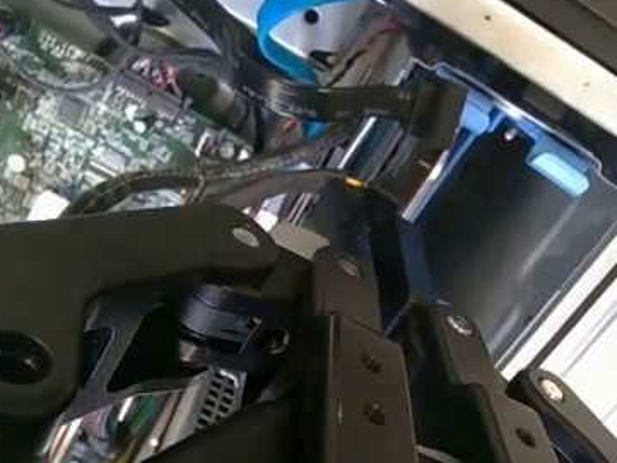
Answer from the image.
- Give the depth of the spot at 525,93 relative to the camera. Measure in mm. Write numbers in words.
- one hundred sixty-three millimetres
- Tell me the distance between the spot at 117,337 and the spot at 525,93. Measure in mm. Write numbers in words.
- one hundred fifteen millimetres
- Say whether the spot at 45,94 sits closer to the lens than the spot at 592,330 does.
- yes
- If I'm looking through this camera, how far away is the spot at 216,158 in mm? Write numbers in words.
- three hundred twenty-two millimetres
